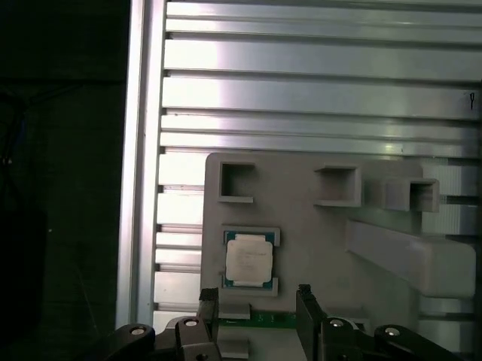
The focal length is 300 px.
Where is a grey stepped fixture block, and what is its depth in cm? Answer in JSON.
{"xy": [340, 178], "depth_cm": 29.2}
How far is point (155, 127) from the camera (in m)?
0.31
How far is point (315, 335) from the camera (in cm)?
11.5
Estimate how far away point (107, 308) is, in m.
1.14
